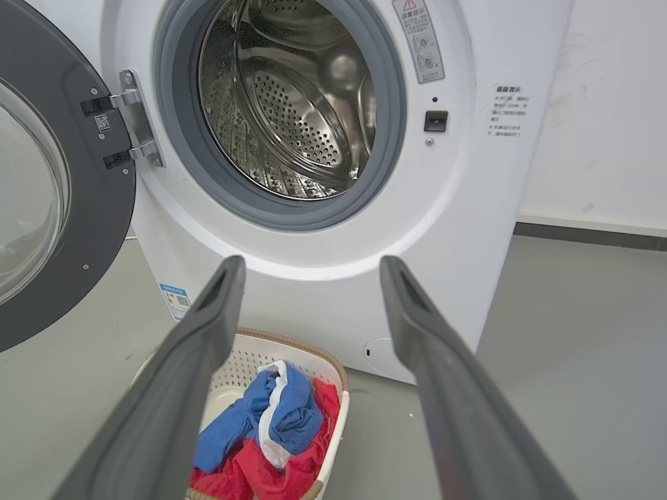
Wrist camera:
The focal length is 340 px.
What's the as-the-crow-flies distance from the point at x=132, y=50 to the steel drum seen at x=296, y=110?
40.4 centimeters.
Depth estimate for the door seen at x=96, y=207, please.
45.5 centimeters.
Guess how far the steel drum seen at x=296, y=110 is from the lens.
78.8 centimeters.
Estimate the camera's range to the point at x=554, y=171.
90.2 centimeters.
